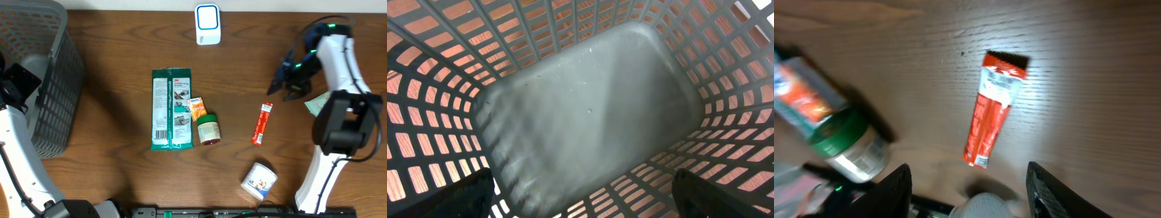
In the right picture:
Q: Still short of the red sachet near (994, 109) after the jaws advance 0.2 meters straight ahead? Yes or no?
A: no
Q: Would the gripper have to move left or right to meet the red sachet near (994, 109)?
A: right
